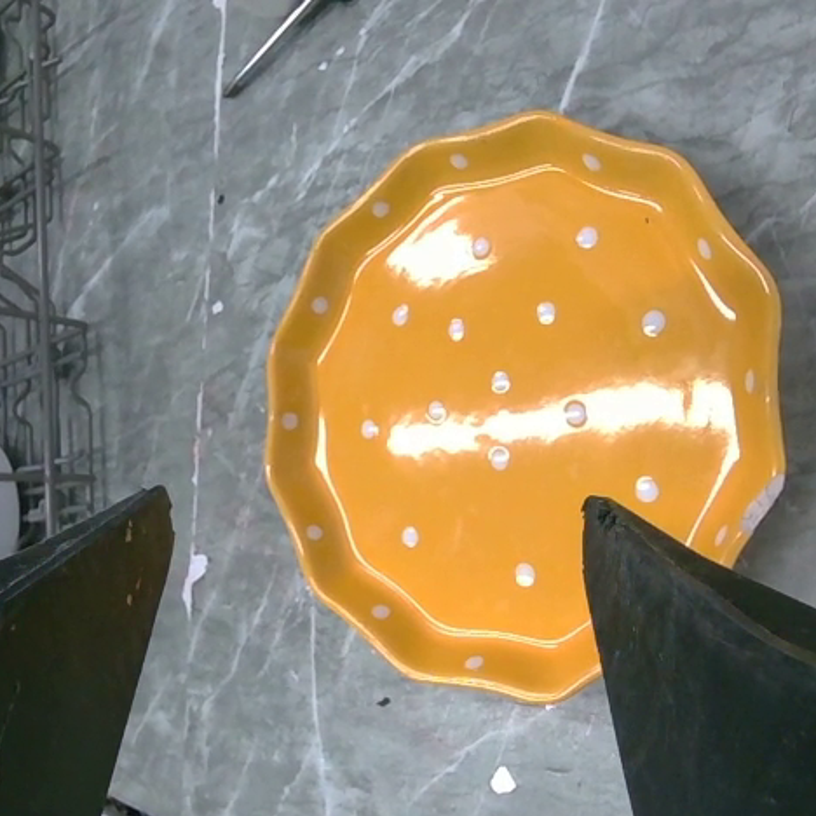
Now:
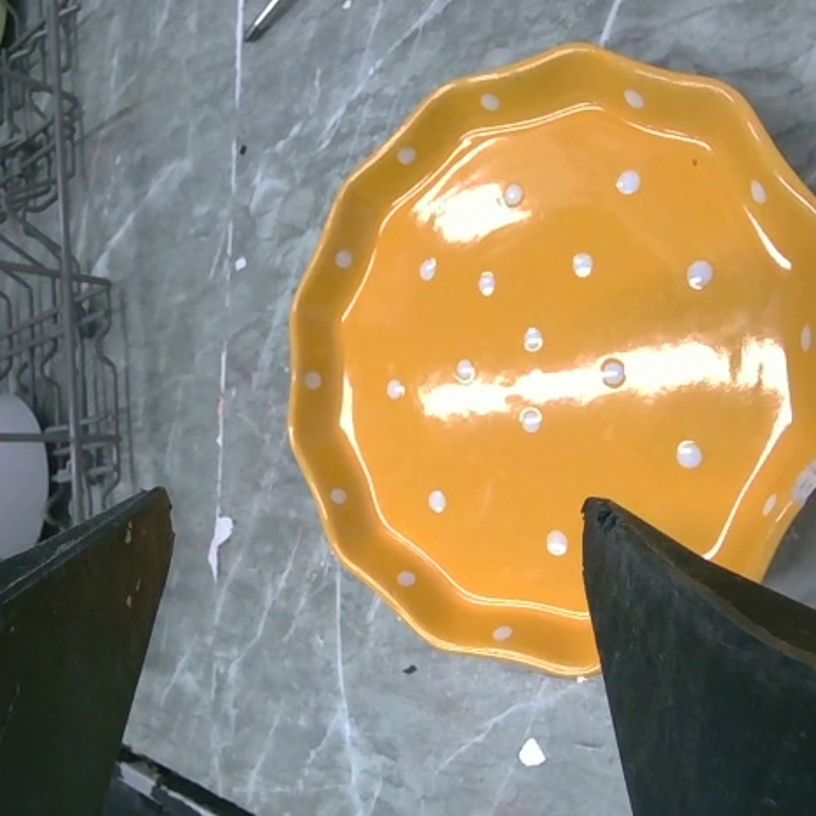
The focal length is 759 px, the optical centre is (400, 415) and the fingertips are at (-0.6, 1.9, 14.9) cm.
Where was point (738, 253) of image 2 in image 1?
[687, 304]
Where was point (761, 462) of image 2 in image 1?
[712, 496]
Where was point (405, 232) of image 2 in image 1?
[378, 280]
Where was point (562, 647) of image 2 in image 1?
[531, 675]
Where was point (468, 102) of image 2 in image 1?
[438, 160]
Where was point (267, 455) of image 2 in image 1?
[243, 494]
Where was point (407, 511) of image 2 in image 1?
[381, 547]
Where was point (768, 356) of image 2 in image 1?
[716, 398]
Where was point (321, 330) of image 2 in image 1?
[298, 372]
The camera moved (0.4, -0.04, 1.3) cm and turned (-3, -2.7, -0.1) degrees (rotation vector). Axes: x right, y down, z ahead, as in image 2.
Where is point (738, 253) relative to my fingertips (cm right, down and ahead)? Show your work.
Same point in image 1: (687, 304)
Lens distortion: small
Without the rotation = (687, 304) rotated by (3, 2.7, 0.1) degrees = (732, 261)
Disparity in y = 261 - 253 = 8 px, too small to triangulate
Depth: about 21.4 cm
Right of the camera = (x - centre x) * depth / focal length = (738 - 400) * 21.4 / 759 = 9.5 cm
Down from the camera = (y - centre y) * depth / focal length = (253 - 415) * 21.4 / 759 = -4.6 cm
From the fingertips = (right, down, depth) - fingertips = (9.5, -4.6, 21.4) - (-0.6, 1.9, 14.9) = (10.1, -6.5, 6.5) cm
Would the fingertips close on that exact spot? no
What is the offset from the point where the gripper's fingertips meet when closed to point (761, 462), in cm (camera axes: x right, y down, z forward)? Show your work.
Same point in image 1: (712, 496)
Lens distortion: small
Without the rotation = (712, 496) rotated by (3, 2.7, 0.1) degrees = (753, 458)
Disparity in x = 753 - 761 = -8 px, too small to triangulate
Depth: about 20.9 cm
Right of the camera = (x - centre x) * depth / focal length = (761 - 400) * 20.9 / 759 = 9.9 cm
Down from the camera = (y - centre y) * depth / focal length = (462 - 415) * 20.9 / 759 = 1.3 cm
From the fingertips = (right, down, depth) - fingertips = (9.9, 1.3, 20.9) - (-0.6, 1.9, 14.9) = (10.5, -0.6, 6.0) cm
Would the fingertips close on that exact spot? no
